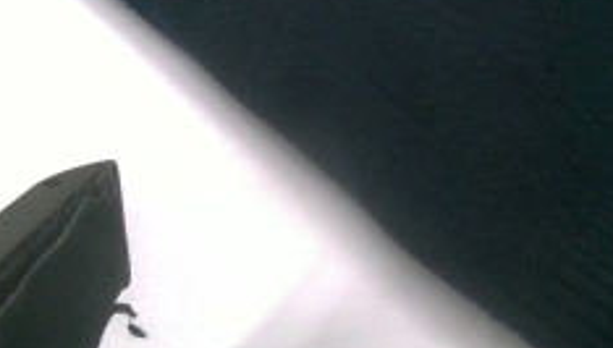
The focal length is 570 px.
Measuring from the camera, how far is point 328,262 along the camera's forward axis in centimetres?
15.4

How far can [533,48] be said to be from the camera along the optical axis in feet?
0.577

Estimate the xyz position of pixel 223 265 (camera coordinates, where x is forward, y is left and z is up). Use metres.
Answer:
(0.154, 0.022, -0.024)

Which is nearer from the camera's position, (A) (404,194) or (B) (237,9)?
(A) (404,194)

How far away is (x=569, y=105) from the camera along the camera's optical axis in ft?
0.542

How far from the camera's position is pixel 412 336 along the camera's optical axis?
5.61 inches

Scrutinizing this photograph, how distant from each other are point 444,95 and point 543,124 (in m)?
0.030

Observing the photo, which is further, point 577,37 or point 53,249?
point 577,37

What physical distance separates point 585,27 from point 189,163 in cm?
13.5

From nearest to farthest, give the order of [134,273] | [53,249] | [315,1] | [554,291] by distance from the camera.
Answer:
1. [53,249]
2. [554,291]
3. [134,273]
4. [315,1]

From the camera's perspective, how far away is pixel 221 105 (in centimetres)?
18.8

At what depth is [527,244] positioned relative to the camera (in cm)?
13.3

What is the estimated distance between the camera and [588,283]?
12.4cm

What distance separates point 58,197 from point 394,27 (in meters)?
0.126

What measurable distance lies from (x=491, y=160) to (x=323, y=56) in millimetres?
59

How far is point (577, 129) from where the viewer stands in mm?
161

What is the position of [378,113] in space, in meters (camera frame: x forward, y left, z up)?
(0.162, -0.021, 0.017)

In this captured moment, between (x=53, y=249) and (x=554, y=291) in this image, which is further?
(x=554, y=291)

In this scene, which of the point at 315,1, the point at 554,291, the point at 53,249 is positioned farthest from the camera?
the point at 315,1

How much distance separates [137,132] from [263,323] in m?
0.076

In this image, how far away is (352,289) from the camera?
150 millimetres

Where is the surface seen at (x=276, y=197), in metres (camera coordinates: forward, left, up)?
(0.167, 0.009, -0.007)
